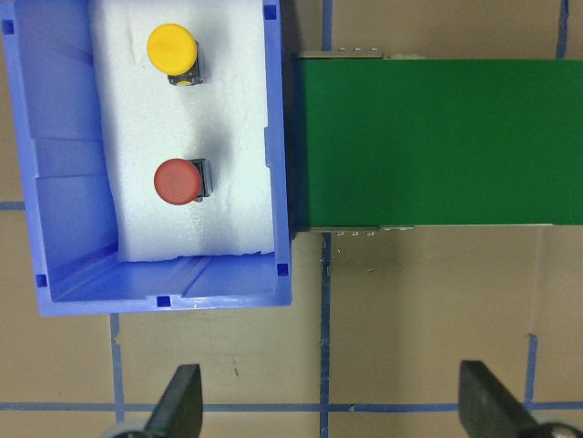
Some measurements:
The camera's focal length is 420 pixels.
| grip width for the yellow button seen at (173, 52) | 38 mm |
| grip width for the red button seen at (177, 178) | 38 mm |
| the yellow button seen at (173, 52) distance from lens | 332 mm |
